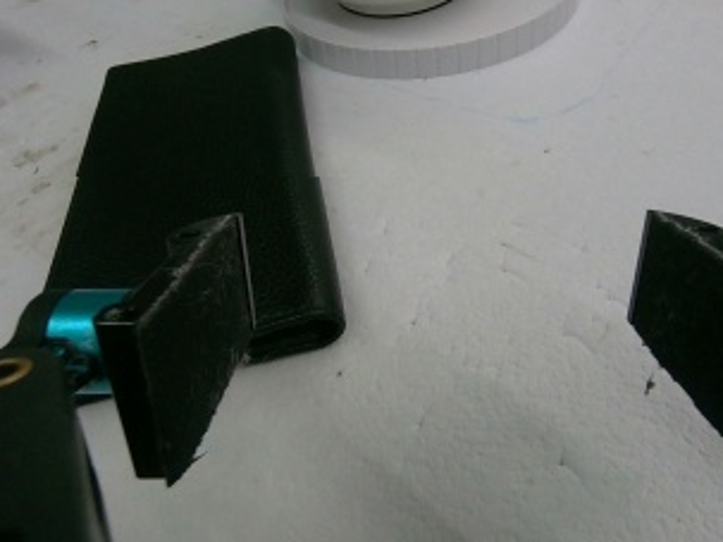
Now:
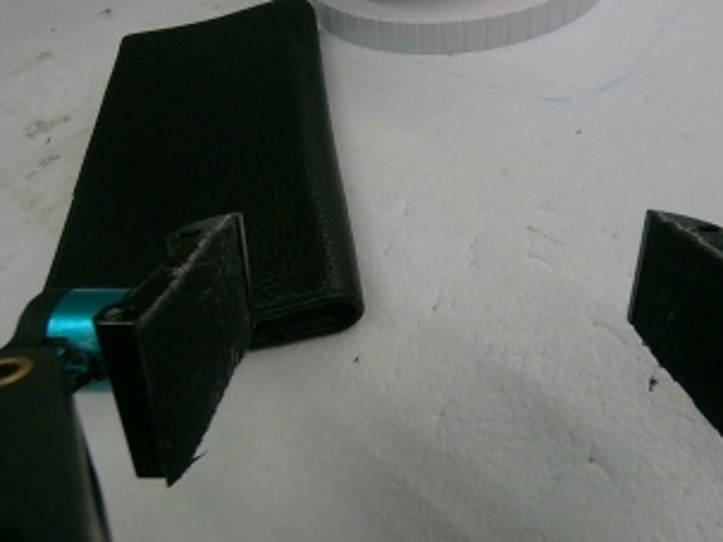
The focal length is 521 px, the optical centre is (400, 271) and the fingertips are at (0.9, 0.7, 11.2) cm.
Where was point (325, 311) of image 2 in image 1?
[308, 328]
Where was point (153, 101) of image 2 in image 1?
[139, 130]
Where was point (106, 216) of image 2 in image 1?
[96, 240]
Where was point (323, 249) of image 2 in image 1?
[305, 268]
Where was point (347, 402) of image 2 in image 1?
[330, 414]
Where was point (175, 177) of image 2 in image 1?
[162, 203]
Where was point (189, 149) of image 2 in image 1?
[175, 175]
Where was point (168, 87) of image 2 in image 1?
[153, 116]
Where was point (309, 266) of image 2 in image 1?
[292, 285]
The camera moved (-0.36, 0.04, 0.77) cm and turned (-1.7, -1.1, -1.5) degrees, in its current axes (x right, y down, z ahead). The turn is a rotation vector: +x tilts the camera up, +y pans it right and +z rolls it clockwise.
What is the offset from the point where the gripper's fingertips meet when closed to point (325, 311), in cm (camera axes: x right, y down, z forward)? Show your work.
In image 1: (308, 328)
Lens distortion: small
Corrected for the turn = (308, 328) rotated by (1.7, 1.1, 1.5) degrees = (317, 310)
Parallax in x = 317 - 325 = -8 px, too small to triangulate
Estimated depth ~ 14.9 cm
Right of the camera = (x - centre x) * depth / focal length = (325 - 400) * 14.9 / 521 = -2.1 cm
Down from the camera = (y - centre y) * depth / focal length = (311 - 271) * 14.9 / 521 = 1.1 cm
From the fingertips = (right, down, depth) - fingertips = (-2.1, 1.1, 14.9) - (0.9, 0.7, 11.2) = (-3.0, 0.4, 3.7) cm
Between the fingers? no
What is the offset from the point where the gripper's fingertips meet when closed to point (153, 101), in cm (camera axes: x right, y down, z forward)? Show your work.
In image 1: (139, 130)
Lens distortion: small
Corrected for the turn = (139, 130) rotated by (1.7, 1.1, 1.5) degrees = (153, 108)
Parallax in y = 108 - 101 = 7 px, too small to triangulate
Estimated depth ~ 21.0 cm
Right of the camera = (x - centre x) * depth / focal length = (153 - 400) * 21.0 / 521 = -10.0 cm
Down from the camera = (y - centre y) * depth / focal length = (101 - 271) * 21.0 / 521 = -6.9 cm
From the fingertips = (right, down, depth) - fingertips = (-10.0, -6.9, 21.0) - (0.9, 0.7, 11.2) = (-10.9, -7.6, 9.8) cm
Between the fingers? no
